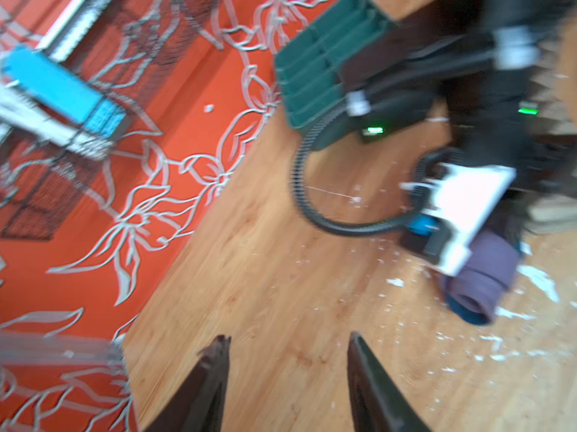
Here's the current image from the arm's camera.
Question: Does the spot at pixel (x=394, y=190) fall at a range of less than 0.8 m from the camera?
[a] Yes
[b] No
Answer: a

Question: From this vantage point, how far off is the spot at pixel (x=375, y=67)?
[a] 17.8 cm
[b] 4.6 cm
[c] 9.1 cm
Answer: a

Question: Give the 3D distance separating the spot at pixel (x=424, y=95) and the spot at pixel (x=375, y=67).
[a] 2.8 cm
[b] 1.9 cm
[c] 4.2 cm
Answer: c

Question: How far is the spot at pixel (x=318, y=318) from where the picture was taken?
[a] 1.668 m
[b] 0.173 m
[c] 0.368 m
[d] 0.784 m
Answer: c

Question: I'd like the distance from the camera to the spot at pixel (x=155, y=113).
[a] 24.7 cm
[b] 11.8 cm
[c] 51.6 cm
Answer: c

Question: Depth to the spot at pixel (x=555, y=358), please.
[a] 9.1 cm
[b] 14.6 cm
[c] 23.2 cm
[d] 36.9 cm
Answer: c

